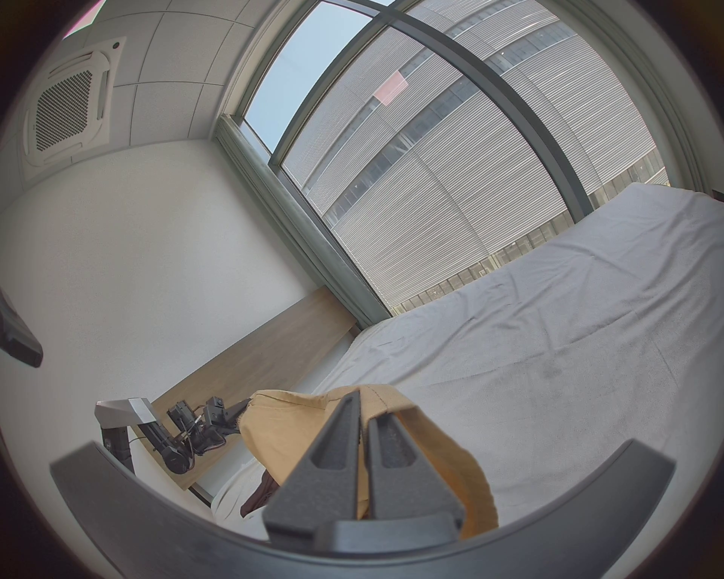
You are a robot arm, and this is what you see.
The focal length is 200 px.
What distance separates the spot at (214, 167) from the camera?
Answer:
1.37 m
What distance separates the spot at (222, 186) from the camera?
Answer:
1.36 m
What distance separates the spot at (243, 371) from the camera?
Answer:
0.89 m
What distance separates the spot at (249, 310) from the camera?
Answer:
1.12 m
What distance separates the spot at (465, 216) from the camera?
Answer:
0.99 m
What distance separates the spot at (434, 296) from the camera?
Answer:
1.27 m
